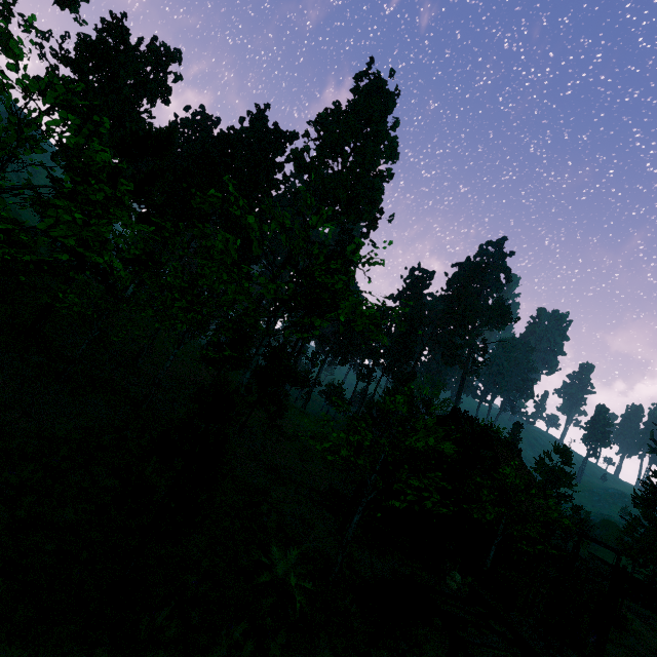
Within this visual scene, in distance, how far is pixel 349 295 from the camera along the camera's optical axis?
22969 millimetres

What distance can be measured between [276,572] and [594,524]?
87023 mm

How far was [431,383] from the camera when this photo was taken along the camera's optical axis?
243 ft

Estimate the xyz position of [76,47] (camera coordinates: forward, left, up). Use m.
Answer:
(33.16, 25.44, 28.34)

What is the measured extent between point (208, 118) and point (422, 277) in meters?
51.2

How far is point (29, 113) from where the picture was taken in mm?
7641

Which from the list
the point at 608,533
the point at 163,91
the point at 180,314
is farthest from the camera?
the point at 608,533

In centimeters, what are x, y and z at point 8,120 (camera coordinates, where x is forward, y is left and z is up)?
(570, 555, 361)

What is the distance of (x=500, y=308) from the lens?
227ft

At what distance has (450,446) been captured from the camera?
761 cm

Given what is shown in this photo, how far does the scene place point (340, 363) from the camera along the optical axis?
64.5 meters

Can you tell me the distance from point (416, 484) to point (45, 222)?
10334mm

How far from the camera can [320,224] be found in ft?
63.0

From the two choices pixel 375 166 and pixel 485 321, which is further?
pixel 485 321

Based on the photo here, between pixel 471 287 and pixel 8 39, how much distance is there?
74031 millimetres

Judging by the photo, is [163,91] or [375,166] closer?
[163,91]

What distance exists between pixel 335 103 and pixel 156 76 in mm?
24899

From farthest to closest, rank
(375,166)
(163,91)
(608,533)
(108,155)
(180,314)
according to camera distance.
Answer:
(608,533)
(375,166)
(163,91)
(180,314)
(108,155)

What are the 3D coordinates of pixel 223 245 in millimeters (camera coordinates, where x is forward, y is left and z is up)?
(15516, 4970, 3903)

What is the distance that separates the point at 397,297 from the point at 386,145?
2941 cm

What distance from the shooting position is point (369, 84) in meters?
50.7

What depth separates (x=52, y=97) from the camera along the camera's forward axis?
23.7 ft

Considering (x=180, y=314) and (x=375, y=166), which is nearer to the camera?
(x=180, y=314)
